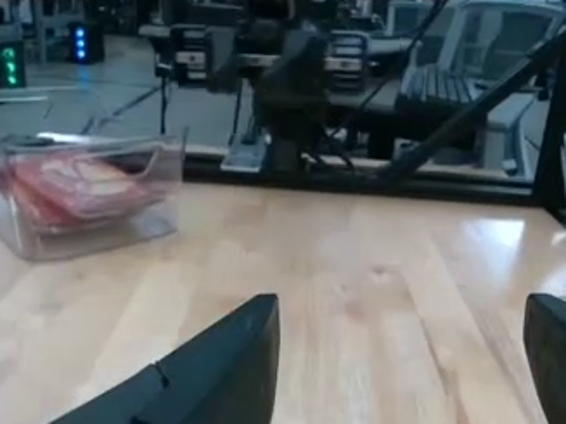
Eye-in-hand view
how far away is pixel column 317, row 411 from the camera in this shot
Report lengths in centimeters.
35.0
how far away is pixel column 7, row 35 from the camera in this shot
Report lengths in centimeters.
476.8
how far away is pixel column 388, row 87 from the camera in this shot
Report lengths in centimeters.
105.0
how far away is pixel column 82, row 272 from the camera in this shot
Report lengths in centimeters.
50.0
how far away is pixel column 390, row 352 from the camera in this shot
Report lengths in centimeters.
41.0
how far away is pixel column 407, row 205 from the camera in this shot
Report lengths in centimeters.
71.2
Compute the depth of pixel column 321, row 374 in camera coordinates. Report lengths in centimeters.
38.3
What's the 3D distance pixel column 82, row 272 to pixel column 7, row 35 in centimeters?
494.3
